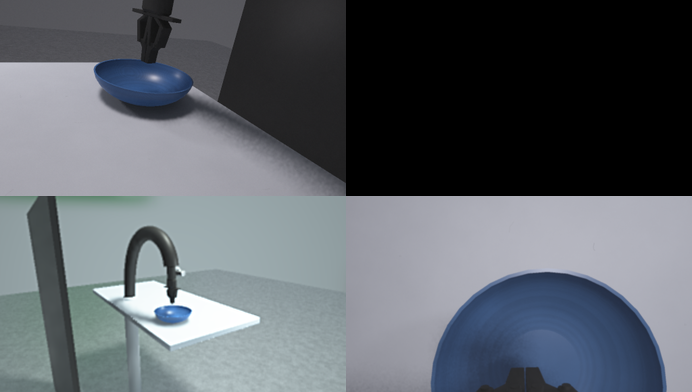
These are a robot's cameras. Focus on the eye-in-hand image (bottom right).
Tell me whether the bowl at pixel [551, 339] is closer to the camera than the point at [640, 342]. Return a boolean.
false

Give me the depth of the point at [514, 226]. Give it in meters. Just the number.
0.219

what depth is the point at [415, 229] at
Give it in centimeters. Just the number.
22.1

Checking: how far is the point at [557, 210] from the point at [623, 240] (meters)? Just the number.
0.079

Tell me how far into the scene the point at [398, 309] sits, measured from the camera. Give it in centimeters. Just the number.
21.7

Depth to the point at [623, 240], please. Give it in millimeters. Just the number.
217

